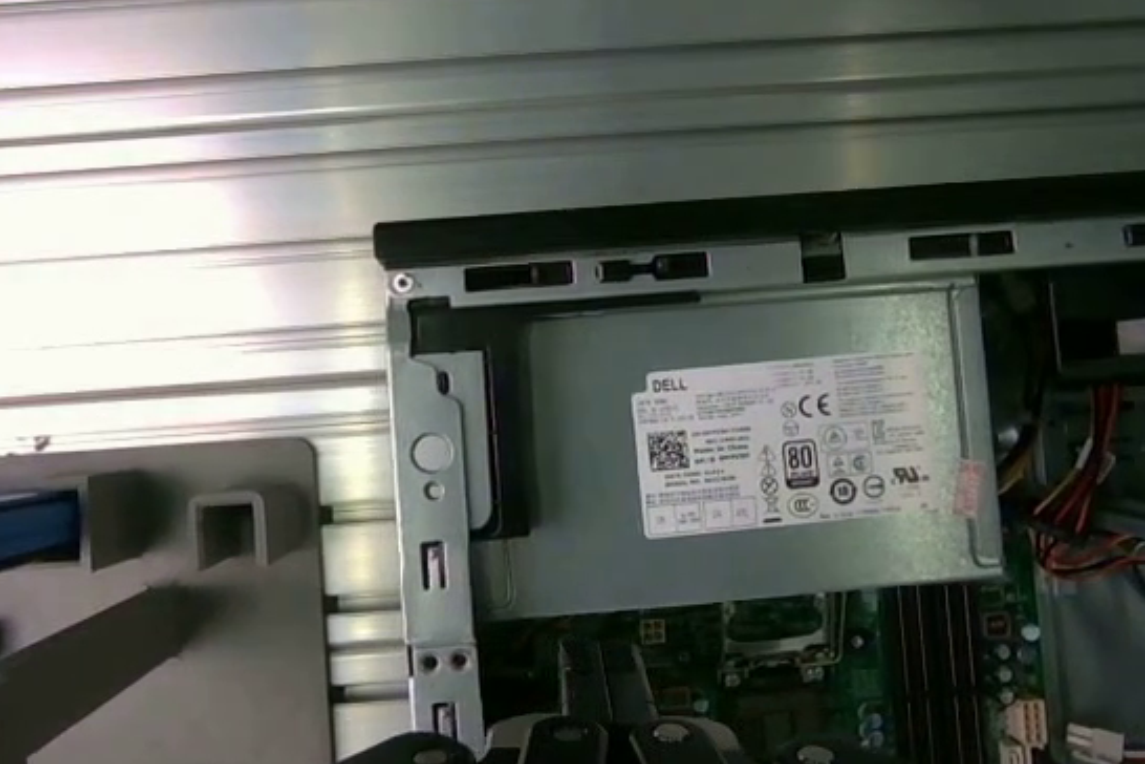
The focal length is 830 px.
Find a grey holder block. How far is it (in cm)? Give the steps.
Pixel: (258, 523)
Endpoints: (192, 533), (301, 524)
Size in the image = sqrt((301 - 192)^2 + (533 - 524)^2) = 109 px
True size ≈ 4.6 cm
Distance from the camera = focal length * true size / size in the image = 830 * 4.6 / 109 = 35.0 cm
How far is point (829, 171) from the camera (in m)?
0.382
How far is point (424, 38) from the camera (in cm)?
38.1
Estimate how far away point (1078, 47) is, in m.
0.387
